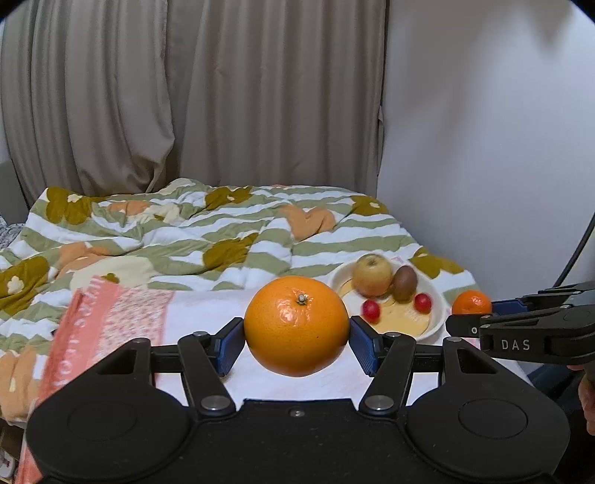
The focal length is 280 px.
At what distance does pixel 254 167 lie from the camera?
1465 millimetres

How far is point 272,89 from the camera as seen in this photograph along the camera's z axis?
1.21 m

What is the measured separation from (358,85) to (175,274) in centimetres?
130.8

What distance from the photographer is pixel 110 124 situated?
1007 mm

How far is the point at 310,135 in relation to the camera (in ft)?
4.63

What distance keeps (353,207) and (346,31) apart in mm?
969

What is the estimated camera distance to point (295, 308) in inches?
5.17

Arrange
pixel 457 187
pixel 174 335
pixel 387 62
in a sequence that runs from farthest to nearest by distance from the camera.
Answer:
pixel 387 62 → pixel 457 187 → pixel 174 335

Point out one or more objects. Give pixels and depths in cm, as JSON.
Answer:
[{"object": "bare white wall", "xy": [483, 130], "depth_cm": 73.6}]

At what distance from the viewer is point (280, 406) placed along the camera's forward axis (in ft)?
0.20

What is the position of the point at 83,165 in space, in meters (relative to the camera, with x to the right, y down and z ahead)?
(-1.094, -0.482, 1.044)

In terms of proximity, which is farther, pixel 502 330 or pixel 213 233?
pixel 213 233

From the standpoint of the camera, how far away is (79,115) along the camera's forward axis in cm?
90.6

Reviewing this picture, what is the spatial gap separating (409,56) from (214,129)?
41.64 inches

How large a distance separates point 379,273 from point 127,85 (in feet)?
4.38

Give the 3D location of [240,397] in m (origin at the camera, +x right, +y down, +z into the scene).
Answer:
(-0.068, 0.166, 0.301)

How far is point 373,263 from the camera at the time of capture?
0.44m

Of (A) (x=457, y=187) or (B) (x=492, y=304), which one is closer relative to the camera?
(B) (x=492, y=304)
